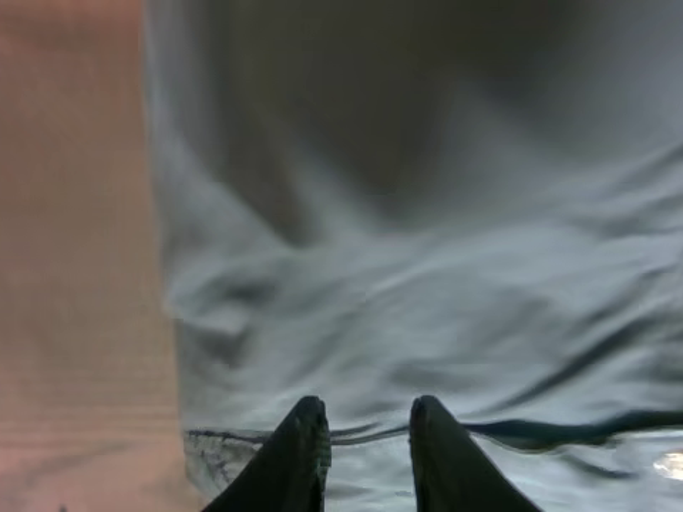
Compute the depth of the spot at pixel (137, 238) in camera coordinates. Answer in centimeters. It's about 19.5 centimeters away.
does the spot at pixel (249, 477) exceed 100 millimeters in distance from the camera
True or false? False.
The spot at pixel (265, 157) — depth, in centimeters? I'd say 17.3 centimeters.
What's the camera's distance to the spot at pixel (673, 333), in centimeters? Somewhere near 21.7 centimeters.
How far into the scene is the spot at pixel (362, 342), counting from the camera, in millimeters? 216 millimeters, roughly.
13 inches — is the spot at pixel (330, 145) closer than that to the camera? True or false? True.
